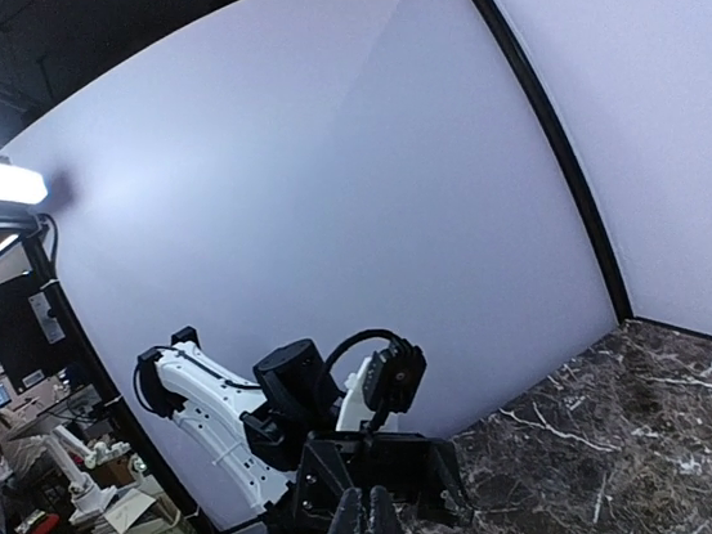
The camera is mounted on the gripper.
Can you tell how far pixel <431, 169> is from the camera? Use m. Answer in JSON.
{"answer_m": 0.796}
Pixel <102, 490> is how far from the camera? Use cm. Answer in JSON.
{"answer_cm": 111.1}
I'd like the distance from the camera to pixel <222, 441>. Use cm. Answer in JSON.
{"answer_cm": 57.3}
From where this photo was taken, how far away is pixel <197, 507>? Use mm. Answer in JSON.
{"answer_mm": 766}
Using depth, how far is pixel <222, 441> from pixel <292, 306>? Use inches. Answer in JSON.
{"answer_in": 11.0}
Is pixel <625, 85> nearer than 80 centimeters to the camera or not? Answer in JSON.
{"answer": true}
